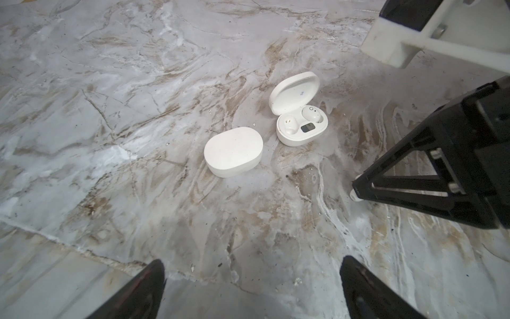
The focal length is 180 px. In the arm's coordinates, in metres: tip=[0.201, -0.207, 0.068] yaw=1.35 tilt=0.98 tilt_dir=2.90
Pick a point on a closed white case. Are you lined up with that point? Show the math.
Closed white case: at (233, 151)
Going straight down, the gripper lands at: (247, 272)
Offset right in the image ≈ -0.015 m
Offset up in the image ≈ 0.095 m
Image right, in the arm's axes = (cos(yaw), sin(yaw)) = (cos(1.35), sin(1.35)) = (0.219, 0.976)
Image up, in the arm's axes = (-sin(yaw), cos(yaw)) = (-0.976, 0.219)
Move = offset right · image right + offset up · image up = -0.015 · (0.219, 0.976) + 0.095 · (-0.976, 0.219) = (-0.096, 0.006) m
Target = tip + move = (0.201, -0.207) + (-0.096, 0.006) = (0.105, -0.201) m
Distance to move = √((-0.096)² + 0.006²) = 0.096 m
Lined up (within 0.02 m)? 0.096 ≥ 0.02, so no
